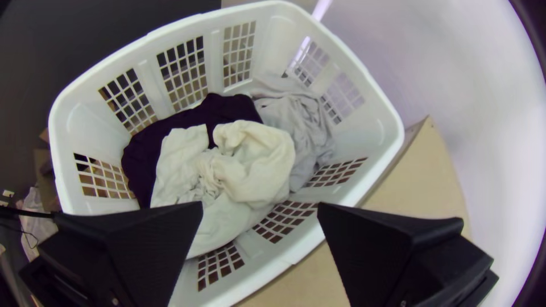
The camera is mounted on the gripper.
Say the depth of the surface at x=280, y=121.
409 mm

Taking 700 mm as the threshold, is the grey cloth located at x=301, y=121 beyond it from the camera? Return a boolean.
False

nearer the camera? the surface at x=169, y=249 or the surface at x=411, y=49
The surface at x=169, y=249

